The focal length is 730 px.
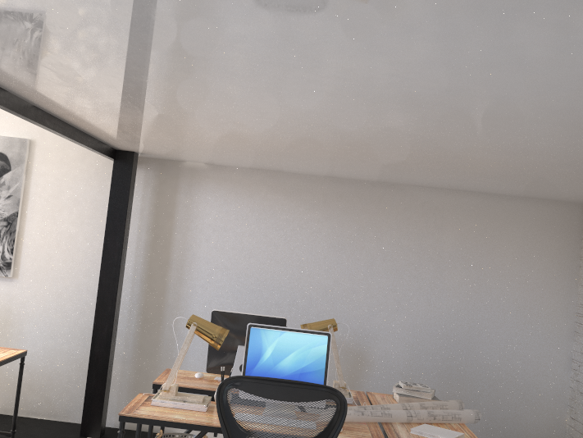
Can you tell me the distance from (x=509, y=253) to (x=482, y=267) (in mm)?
254

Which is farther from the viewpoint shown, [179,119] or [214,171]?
[214,171]

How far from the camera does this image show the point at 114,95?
3371 millimetres

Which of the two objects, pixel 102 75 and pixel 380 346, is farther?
pixel 380 346

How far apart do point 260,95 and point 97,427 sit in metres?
3.72

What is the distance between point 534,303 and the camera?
6110mm

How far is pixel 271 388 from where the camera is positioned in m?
3.25

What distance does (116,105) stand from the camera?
143 inches

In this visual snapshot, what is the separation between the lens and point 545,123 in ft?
9.81

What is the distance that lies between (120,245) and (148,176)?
71 cm

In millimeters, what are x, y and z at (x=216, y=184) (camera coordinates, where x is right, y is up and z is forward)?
(-634, 290, 6149)

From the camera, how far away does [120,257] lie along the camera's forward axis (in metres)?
5.76

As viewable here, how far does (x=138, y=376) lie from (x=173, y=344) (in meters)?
0.39

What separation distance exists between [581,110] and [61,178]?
4.61 metres

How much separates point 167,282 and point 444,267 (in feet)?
7.63

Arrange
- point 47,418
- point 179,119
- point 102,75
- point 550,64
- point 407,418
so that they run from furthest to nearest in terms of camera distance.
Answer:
1. point 47,418
2. point 407,418
3. point 179,119
4. point 102,75
5. point 550,64

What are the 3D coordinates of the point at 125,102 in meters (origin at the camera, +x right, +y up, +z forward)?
(-0.81, 0.57, 3.52)

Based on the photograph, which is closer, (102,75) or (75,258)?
(102,75)

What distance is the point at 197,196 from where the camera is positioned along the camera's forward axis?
614cm

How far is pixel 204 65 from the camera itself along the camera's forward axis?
2580 millimetres

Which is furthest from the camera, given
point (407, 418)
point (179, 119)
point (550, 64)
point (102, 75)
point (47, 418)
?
point (47, 418)

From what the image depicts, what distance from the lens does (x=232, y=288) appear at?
6.12m

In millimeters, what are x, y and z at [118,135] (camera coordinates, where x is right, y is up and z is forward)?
(-1172, 564, 4873)
